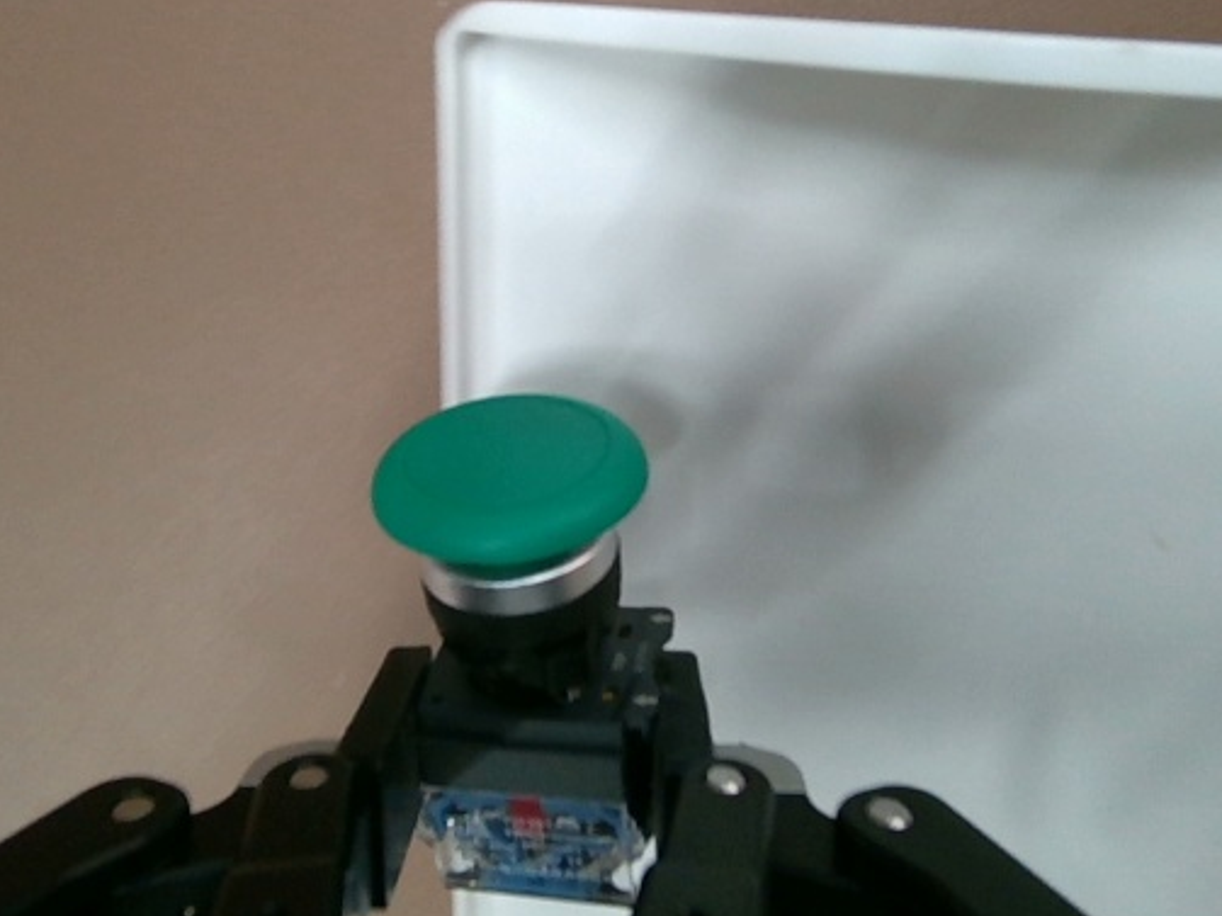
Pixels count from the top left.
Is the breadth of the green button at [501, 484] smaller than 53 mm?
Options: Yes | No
Yes
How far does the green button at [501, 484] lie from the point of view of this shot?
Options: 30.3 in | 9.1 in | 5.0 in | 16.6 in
5.0 in
